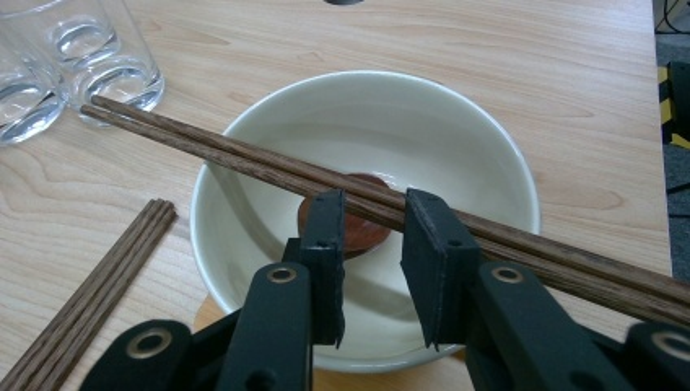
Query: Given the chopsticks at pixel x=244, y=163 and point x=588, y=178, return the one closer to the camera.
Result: I'd say the chopsticks at pixel x=244, y=163.
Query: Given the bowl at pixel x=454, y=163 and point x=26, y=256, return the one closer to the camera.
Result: I'd say the bowl at pixel x=454, y=163.
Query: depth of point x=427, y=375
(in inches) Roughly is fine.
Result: Around 6 inches.
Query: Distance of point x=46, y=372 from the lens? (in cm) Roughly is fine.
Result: It's about 16 centimeters away.
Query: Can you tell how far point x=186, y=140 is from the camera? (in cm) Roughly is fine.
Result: 13 centimeters from the camera.
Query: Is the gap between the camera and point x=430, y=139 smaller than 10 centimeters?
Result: No.
